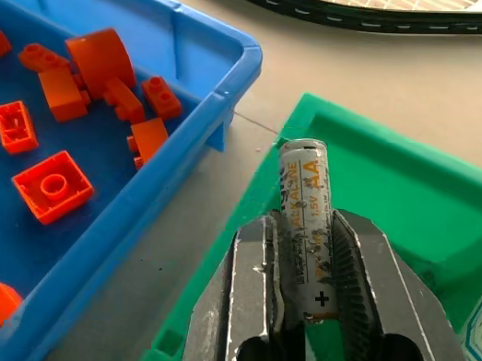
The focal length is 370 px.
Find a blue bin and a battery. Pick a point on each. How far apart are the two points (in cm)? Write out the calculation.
Blue bin: pixel (182, 52), depth ≈ 22.2 cm
Battery: pixel (304, 184), depth ≈ 9.6 cm
Offset in the image plane ≈ 10.2 cm
Depth offset = 22.2 - 9.6 = 12.6 cm
Straight-line distance = √(offset in the image plane² + depth offset²) = √(10.2² + 12.6²) = 16.2 cm
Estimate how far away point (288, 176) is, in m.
0.099
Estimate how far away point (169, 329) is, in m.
0.120
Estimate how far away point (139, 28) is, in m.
0.224
